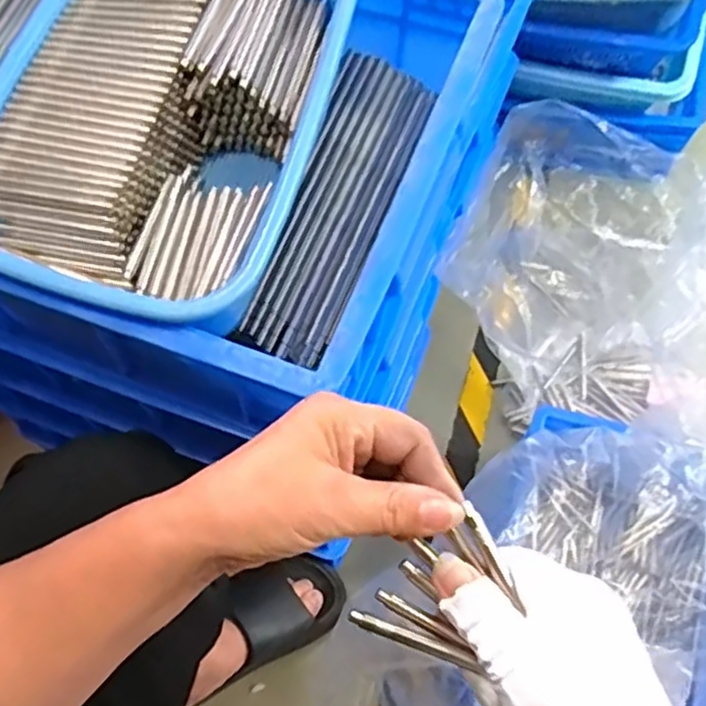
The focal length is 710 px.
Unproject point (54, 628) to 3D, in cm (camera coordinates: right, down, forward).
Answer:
(-13.4, 12.4, 29.2)

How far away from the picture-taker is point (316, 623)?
0.737 m

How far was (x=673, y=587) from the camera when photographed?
2.053ft

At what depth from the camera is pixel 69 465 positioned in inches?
15.39

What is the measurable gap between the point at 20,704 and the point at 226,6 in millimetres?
439

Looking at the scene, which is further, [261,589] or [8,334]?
[261,589]

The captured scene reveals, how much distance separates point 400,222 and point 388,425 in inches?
6.10

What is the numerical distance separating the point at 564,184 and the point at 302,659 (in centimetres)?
73.2

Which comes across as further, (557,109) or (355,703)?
(557,109)

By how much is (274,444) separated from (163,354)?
0.192 meters

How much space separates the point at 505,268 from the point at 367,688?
21.24 inches

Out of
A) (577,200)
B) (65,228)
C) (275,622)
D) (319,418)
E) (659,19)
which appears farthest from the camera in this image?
(577,200)

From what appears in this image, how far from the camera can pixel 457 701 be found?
66.8 centimetres

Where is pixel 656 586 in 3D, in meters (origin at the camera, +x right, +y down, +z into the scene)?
(0.268, 0.211, 0.631)

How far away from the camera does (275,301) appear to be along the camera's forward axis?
0.458m

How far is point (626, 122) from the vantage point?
1016 millimetres

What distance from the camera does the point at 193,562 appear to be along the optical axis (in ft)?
0.966

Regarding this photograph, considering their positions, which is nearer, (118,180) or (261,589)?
(118,180)

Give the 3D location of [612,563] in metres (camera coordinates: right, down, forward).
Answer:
(0.237, 0.198, 0.652)

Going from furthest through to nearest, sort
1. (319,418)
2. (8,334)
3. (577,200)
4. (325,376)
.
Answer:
(577,200) → (8,334) → (325,376) → (319,418)

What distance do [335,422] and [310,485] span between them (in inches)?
1.20

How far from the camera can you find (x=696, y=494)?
626 mm

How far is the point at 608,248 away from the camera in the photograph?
1.032 m
